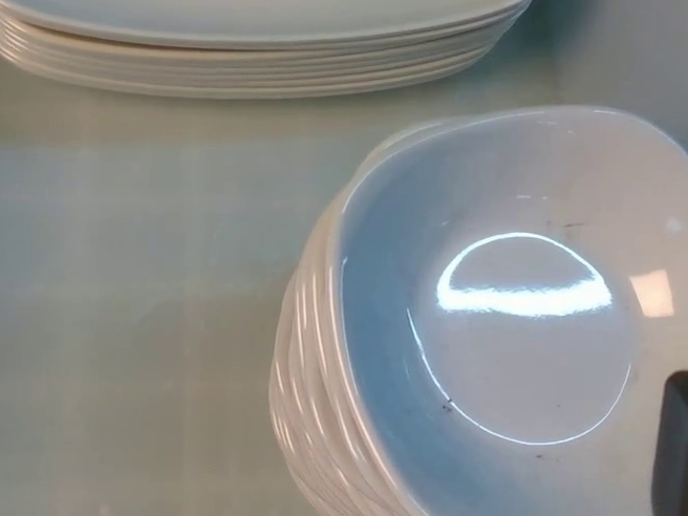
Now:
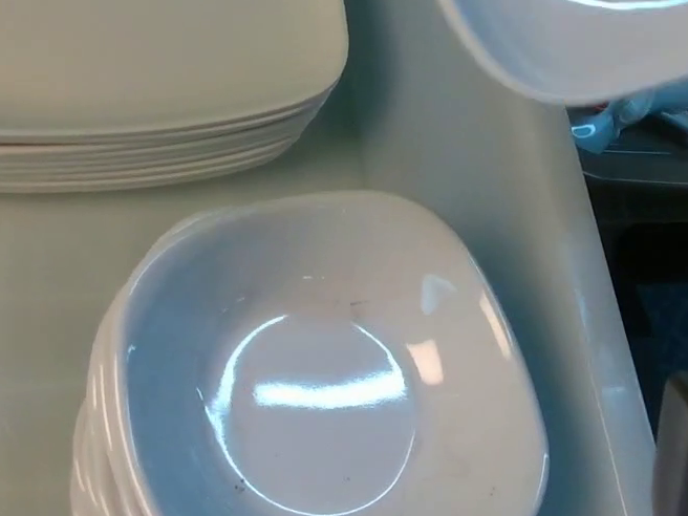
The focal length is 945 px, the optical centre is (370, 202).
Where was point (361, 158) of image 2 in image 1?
[554, 68]
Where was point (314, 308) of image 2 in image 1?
[526, 229]
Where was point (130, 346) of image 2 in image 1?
[344, 260]
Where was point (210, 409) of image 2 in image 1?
[416, 328]
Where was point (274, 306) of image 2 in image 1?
[485, 225]
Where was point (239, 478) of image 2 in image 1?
[446, 399]
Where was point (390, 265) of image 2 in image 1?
[611, 187]
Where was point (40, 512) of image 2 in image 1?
[233, 413]
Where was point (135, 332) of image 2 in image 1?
[350, 247]
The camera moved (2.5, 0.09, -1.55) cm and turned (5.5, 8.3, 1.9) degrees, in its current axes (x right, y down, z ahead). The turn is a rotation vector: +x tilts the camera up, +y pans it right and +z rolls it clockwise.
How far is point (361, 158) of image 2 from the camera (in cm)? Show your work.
In image 1: (554, 68)
Lens distortion: small
Corrected for the turn = (554, 68) rotated by (-5.5, -8.3, -1.9) degrees = (411, 158)
Shift in x = 411 - 361 = 50 px
Pixels from centre = 411 - 370 = 41 px
Depth = (focal length * move right - pixels from centre * move ahead) / shift = (945 * 2.5 - 41 * (-1.55)) / 50 = (2362.5 - (-63.55)) / 50 = 2426.05 / 50 = 48.5 cm
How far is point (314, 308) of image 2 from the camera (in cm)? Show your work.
In image 1: (526, 229)
Lens distortion: small
Corrected for the turn = (526, 229) rotated by (-5.5, -8.3, -1.9) degrees = (391, 317)
Shift in x = 391 - 314 = 77 px
Pixels from centre = 391 - 370 = 21 px
Depth = (focal length * move right - pixels from centre * move ahead) / shift = (945 * 2.5 - 21 * (-1.55)) / 77 = (2362.5 - (-32.55)) / 77 = 2395.05 / 77 = 31.1 cm
